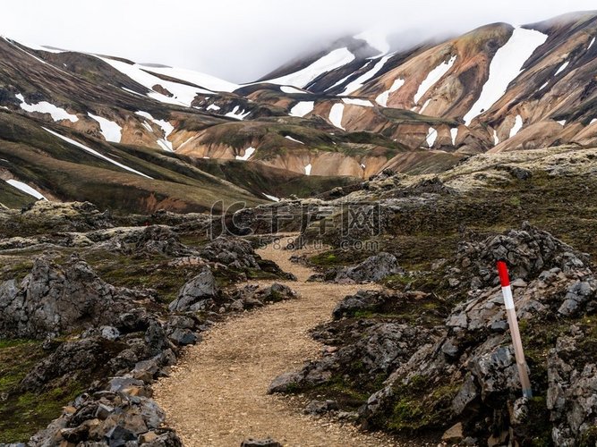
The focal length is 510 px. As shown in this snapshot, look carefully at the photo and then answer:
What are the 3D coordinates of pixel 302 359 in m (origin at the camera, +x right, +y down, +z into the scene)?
(0.15, 5.90, 21.89)

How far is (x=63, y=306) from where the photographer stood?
30.9 metres

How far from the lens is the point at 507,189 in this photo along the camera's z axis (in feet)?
252

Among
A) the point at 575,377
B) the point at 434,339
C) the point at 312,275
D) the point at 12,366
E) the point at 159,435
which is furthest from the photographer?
the point at 312,275

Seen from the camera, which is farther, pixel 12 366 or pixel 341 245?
pixel 341 245

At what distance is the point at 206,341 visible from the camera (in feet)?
83.6

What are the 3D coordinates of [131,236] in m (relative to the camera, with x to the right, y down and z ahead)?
(-25.54, 1.99, 76.96)

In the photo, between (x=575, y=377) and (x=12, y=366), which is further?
(x=12, y=366)

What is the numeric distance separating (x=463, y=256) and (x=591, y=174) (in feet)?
171

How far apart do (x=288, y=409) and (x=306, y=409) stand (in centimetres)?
70

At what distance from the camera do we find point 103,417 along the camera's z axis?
14.3 metres

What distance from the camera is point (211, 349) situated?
2425cm

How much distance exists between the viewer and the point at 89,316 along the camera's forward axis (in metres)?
30.9

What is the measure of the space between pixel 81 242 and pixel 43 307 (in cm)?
4659

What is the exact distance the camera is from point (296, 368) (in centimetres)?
2084

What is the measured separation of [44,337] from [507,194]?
64.2 m

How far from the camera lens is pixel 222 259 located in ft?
154

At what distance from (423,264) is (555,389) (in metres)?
35.7

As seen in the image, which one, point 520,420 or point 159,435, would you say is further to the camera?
point 159,435

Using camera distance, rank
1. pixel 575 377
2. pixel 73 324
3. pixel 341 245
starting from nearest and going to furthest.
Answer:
pixel 575 377, pixel 73 324, pixel 341 245

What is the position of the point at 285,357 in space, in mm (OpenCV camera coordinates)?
(-599, 5945, 22478)

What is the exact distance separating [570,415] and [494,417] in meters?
1.77

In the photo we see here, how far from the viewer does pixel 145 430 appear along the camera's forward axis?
46.6 feet
